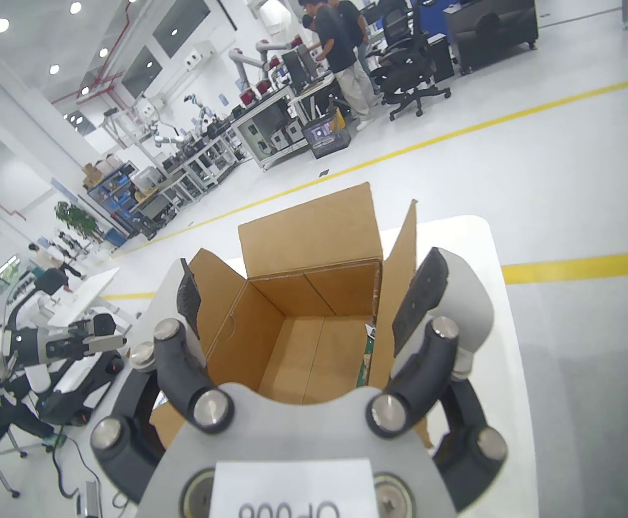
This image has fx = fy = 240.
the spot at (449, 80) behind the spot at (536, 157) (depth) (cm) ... 130
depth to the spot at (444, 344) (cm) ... 7
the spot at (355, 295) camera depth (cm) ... 43
